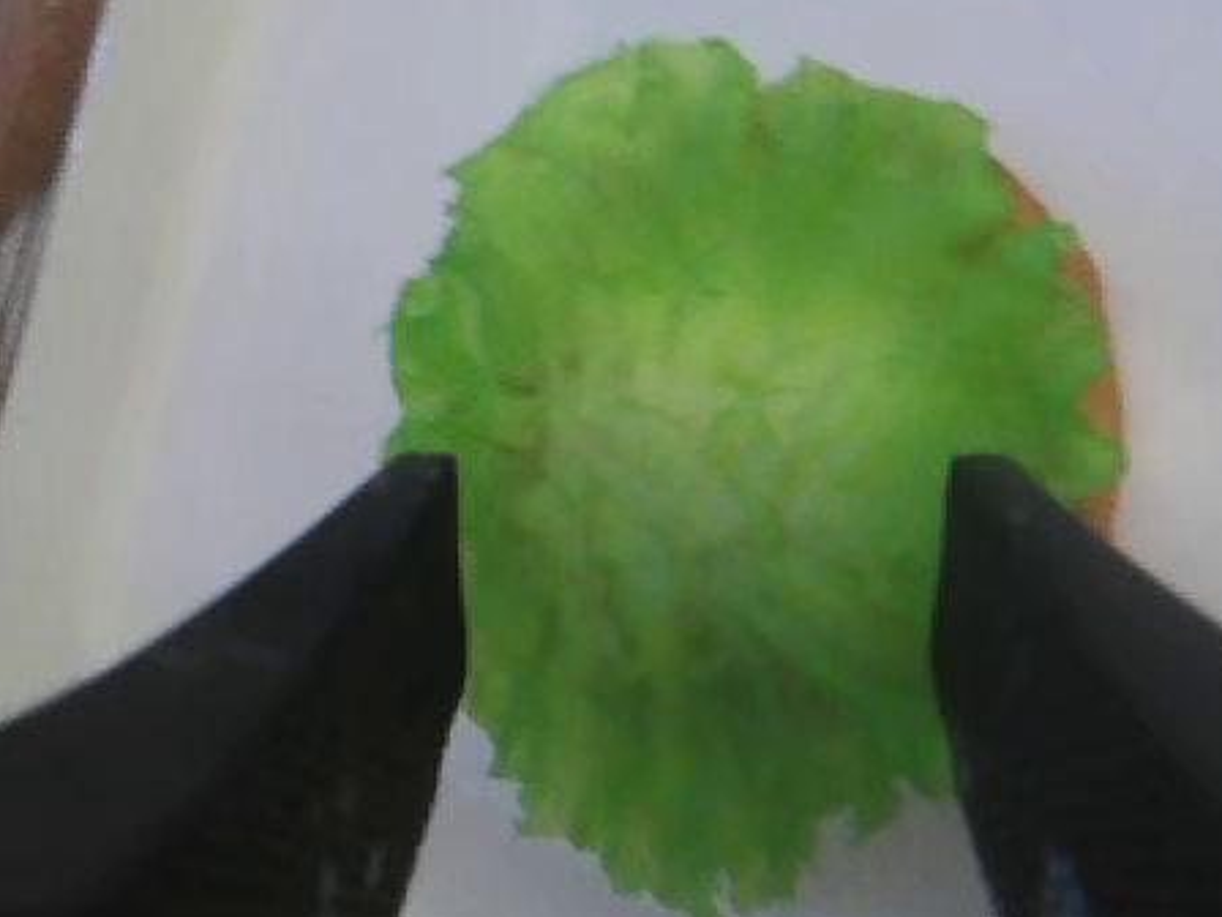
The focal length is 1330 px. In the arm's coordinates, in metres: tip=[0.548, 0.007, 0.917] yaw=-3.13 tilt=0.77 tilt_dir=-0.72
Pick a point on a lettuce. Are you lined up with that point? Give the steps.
Lettuce: pixel (737, 459)
Spot straight below the gripper: (872, 530)
Offset right in the image ≈ -0.014 m
Offset up in the image ≈ 0.008 m
Image right, in the arm's axes = (cos(yaw), sin(yaw)) = (cos(-3.13), sin(-3.13)) = (-1.000, -0.012)
Image up, in the arm's axes = (-sin(yaw), cos(yaw)) = (0.012, -1.000)
Move = offset right × image right + offset up × image up = -0.014 × (-1.000, -0.012) + 0.008 × (0.012, -1.000) = (0.014, -0.008) m
Target = tip + move = (0.548, 0.007) + (0.014, -0.008) = (0.562, -0.001) m
Distance to move = √(0.014² + (-0.008)²) = 0.016 m
Lined up (within 0.02 m)? 0.016 < 0.02, so yes
